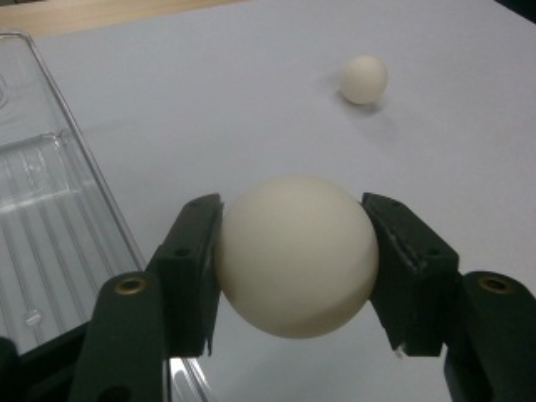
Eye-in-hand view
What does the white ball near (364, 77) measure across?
3.7 cm.
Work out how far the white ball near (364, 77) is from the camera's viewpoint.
29.2 cm.
